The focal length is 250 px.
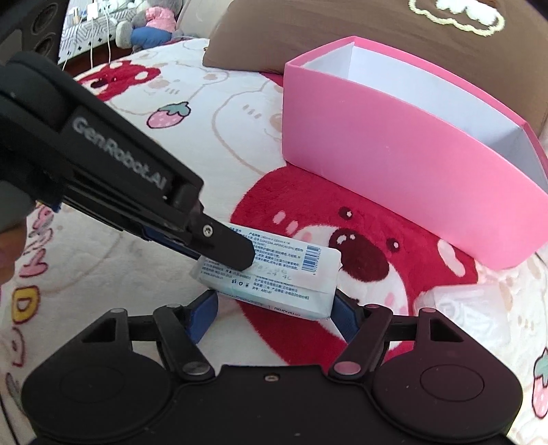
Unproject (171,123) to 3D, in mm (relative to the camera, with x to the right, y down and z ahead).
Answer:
(-133, -131, 299)

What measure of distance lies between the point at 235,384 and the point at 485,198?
215 millimetres

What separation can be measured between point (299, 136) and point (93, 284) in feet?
0.71

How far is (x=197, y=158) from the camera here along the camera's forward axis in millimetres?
256

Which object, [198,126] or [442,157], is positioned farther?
[198,126]

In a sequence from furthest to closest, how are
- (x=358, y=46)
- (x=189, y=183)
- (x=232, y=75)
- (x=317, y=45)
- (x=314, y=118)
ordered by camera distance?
(x=232, y=75) > (x=317, y=45) > (x=358, y=46) > (x=314, y=118) > (x=189, y=183)

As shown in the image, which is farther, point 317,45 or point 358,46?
point 317,45

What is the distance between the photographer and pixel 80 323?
0.13 metres

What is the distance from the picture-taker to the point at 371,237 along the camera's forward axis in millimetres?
205

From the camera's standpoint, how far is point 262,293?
0.413 ft

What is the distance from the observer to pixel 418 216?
21.2 cm

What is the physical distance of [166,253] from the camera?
0.598 feet

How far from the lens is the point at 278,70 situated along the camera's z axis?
1.286 ft

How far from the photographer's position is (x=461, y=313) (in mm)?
141

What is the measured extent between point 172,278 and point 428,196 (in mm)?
216

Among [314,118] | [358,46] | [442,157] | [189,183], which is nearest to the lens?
[189,183]

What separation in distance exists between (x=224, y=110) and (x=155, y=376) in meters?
0.34

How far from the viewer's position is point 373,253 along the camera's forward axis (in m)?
0.20

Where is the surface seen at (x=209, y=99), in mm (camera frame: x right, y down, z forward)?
(-95, -184, 342)

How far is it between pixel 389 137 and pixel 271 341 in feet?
0.56

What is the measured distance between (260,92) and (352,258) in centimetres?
29.7

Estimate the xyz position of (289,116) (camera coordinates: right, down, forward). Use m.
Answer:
(0.014, -0.096, 0.216)

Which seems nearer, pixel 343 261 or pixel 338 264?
pixel 338 264
